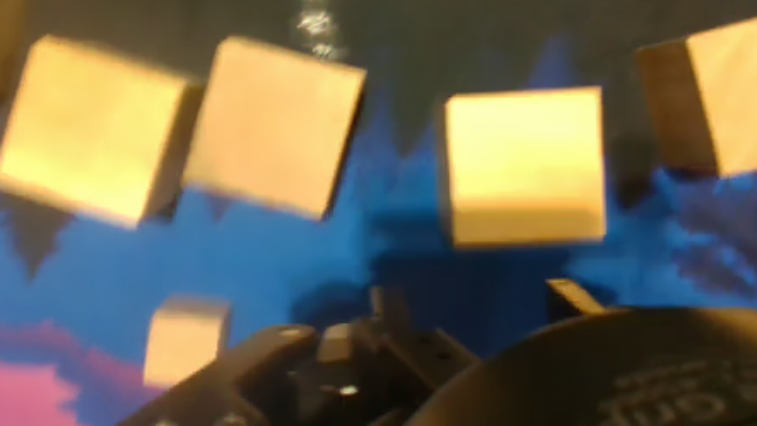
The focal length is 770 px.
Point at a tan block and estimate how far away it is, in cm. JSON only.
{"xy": [525, 136], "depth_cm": 31.0}
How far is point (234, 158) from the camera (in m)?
0.306
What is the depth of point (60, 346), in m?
0.365
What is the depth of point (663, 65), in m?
0.340
